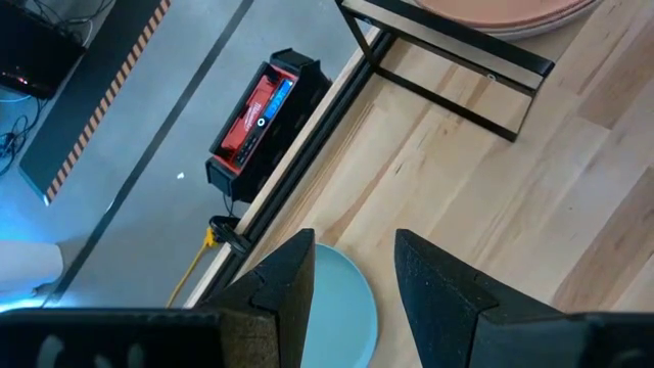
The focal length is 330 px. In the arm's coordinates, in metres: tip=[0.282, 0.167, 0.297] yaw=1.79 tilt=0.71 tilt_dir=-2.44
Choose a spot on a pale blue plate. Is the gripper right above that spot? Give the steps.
Pale blue plate: at (341, 331)
Where the gripper would land: (438, 267)
Offset right in the image ≈ -0.120 m
Offset up in the image ≈ -0.075 m
Image right, in the arm's axes = (cos(yaw), sin(yaw)) = (cos(1.79), sin(1.79)) = (-0.217, 0.976)
Image up, in the arm's axes = (-sin(yaw), cos(yaw)) = (-0.976, -0.217)
Move = offset right · image right + offset up · image up = -0.120 · (-0.217, 0.976) + (-0.075) · (-0.976, -0.217) = (0.099, -0.101) m
Target = tip + move = (0.282, 0.167) + (0.099, -0.101) = (0.381, 0.066) m
Distance to move = √(0.099² + (-0.101)²) = 0.141 m
Lined up (within 0.02 m)? 0.141 ≥ 0.02, so no
